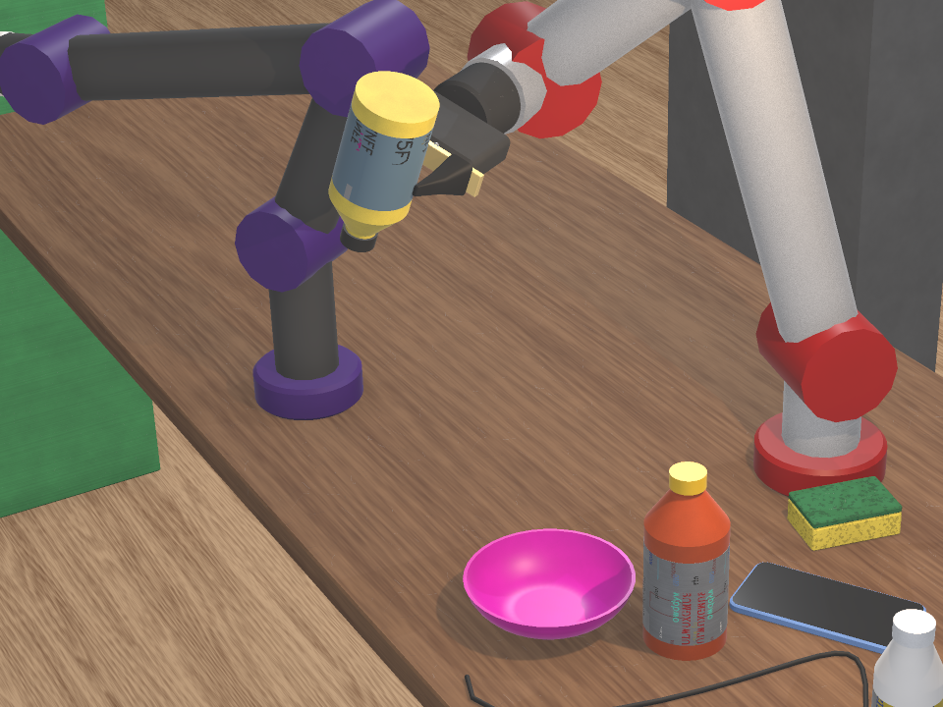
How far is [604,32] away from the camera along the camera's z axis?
1.738 meters

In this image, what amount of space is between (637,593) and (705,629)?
0.109 m

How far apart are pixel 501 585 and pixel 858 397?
36.5cm

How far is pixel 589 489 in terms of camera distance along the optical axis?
192.9 centimetres

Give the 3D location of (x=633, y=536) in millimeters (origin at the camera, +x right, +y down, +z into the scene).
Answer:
(144, 163, 1857)

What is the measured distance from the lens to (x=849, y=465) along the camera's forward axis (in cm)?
188.4

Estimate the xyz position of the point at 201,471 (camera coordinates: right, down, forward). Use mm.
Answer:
(-448, 196, 3454)

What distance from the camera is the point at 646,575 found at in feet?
5.519

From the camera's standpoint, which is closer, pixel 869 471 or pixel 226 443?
pixel 869 471

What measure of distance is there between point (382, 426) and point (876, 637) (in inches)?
22.19

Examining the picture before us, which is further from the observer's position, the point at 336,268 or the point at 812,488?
the point at 336,268

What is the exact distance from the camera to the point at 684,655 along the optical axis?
1.692 meters

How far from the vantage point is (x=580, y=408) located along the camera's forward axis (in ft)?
6.760

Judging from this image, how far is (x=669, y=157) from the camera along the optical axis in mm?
3349

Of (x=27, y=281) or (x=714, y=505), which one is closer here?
(x=714, y=505)

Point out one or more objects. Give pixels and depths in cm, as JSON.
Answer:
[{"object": "bottle", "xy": [686, 569], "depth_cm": 165.2}, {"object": "sponge", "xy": [844, 513], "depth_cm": 182.5}]

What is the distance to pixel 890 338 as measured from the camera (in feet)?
10.082

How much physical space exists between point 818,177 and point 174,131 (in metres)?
1.195
